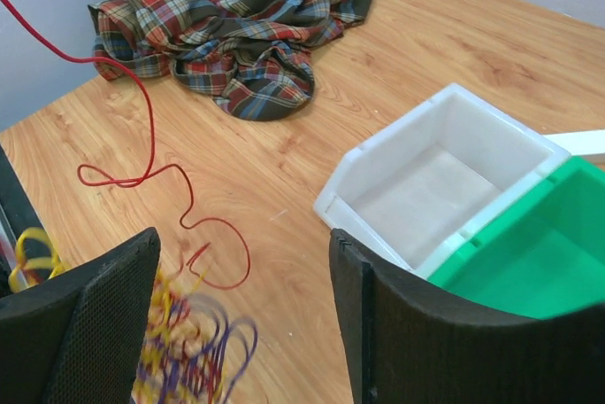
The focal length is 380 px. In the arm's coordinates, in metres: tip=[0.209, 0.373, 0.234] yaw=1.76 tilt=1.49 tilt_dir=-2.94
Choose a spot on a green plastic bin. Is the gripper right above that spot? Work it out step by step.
Green plastic bin: at (548, 262)
Going straight down, the gripper lands at: (287, 361)
Error right in the image ~ 0.239 m
Error up in the image ~ 0.075 m
Image right, in the arm's axes = (cos(yaw), sin(yaw)) = (cos(1.76), sin(1.76)) = (-0.188, 0.982)
Image up, in the arm's axes = (-sin(yaw), cos(yaw)) = (-0.982, -0.188)
Move = error right * image right + error up * image up = 0.239 * (-0.188, 0.982) + 0.075 * (-0.982, -0.188) = (-0.119, 0.221) m
New position = tip + move = (0.209, 0.373) + (-0.119, 0.221) = (0.090, 0.594) m
Length of the move = sqrt((-0.119)**2 + 0.221**2) = 0.251 m
Lined up (within 0.02 m)? 0.251 >= 0.02, so no
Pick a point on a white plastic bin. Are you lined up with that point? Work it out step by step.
White plastic bin: at (436, 174)
Going straight down, the gripper lands at: (287, 361)
Error right in the image ~ 0.168 m
Error up in the image ~ 0.182 m
Image right, in the arm's axes = (cos(yaw), sin(yaw)) = (cos(1.76), sin(1.76)) = (-0.188, 0.982)
Image up, in the arm's axes = (-sin(yaw), cos(yaw)) = (-0.982, -0.188)
Move = error right * image right + error up * image up = 0.168 * (-0.188, 0.982) + 0.182 * (-0.982, -0.188) = (-0.210, 0.131) m
New position = tip + move = (0.209, 0.373) + (-0.210, 0.131) = (-0.001, 0.504) m
Length of the move = sqrt((-0.210)**2 + 0.131**2) = 0.248 m
Lined up (within 0.02 m)? 0.248 >= 0.02, so no
